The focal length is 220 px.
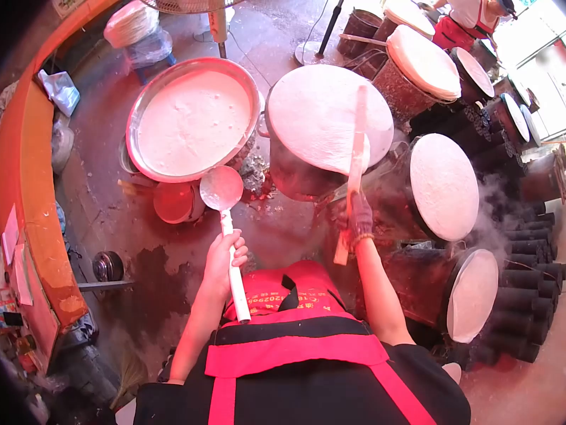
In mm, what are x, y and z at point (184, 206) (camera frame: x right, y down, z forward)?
(-506, -33, 1040)

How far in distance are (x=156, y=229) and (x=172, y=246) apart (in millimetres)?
153

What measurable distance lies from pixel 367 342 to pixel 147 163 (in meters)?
0.81

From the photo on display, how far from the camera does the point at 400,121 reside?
3.010 feet

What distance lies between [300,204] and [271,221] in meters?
0.21

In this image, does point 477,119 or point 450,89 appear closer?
point 450,89

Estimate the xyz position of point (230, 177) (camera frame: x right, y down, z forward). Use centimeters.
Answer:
(-11.8, -7.8, 47.0)

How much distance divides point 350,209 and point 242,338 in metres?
0.37

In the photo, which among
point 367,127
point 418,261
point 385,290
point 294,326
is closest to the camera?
point 294,326

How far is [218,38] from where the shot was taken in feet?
2.24

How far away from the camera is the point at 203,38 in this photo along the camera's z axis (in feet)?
4.46

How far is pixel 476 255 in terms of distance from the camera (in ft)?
1.76

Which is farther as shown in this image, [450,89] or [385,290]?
[450,89]

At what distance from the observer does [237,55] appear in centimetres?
142.5

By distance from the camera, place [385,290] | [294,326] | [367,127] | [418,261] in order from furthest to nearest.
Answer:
[418,261] > [367,127] > [385,290] > [294,326]

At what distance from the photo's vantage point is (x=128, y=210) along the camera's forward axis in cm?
116.9

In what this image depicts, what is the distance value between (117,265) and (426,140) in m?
1.70

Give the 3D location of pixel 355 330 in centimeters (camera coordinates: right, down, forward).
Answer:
(10.2, 17.2, 27.2)

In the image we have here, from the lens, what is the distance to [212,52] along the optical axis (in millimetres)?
1364

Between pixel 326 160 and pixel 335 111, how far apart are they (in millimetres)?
148

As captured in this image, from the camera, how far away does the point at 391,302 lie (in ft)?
1.22

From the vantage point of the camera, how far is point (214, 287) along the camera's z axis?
1.070 ft
